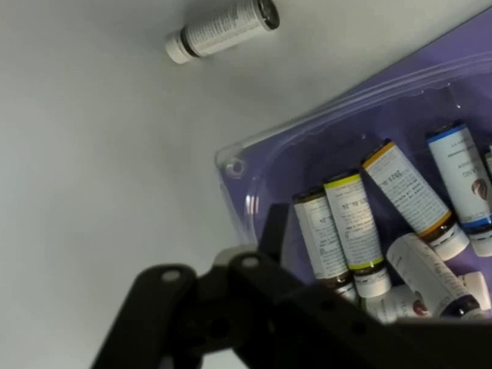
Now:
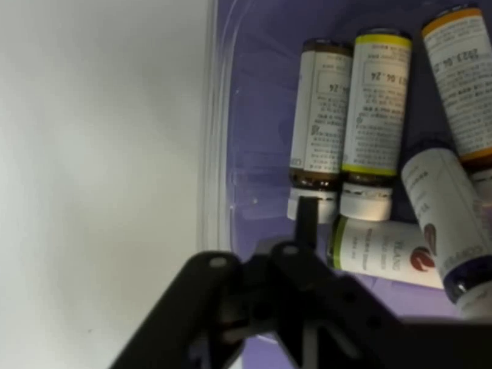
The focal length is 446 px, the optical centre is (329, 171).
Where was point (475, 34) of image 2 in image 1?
[394, 161]
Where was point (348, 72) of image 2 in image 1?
[328, 207]
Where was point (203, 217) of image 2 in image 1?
hidden
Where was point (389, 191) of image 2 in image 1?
[383, 270]
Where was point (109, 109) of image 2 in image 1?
hidden
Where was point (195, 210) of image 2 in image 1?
hidden
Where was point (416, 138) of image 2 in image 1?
[389, 232]
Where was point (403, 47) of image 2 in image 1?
[355, 181]
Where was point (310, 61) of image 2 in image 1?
[301, 209]
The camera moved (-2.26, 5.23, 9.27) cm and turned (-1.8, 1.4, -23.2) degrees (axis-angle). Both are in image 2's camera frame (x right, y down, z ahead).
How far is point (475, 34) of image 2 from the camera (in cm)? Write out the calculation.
In image 1: (394, 161)
Lens distortion: small
Corrected for the turn = (394, 161) rotated by (1.8, -1.4, 23.2) degrees = (385, 172)
Disparity in y = 172 − 34 = 138 px
Pixels from centre = 172 − 171 = 1 px
Depth = (focal length × move down − pixels from centre × move ahead) / disparity = (446 × 5.23 − 1 × 9.27) / 138 = (2332.58 − 9.27) / 138 = 2323.31 / 138 = 16.8 cm
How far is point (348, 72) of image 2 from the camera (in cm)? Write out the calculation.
In image 1: (328, 207)
Lens distortion: small
Corrected for the turn = (328, 207) rotated by (1.8, -1.4, 23.2) degrees = (306, 188)
Disparity in y = 188 − 72 = 116 px
Pixels from centre = 188 − 171 = 17 px
Depth = (focal length × move down − pixels from centre × move ahead) / disparity = (446 × 5.23 − 17 × 9.27) / 116 = (2332.58 − 157.59) / 116 = 2174.99 / 116 = 18.7 cm
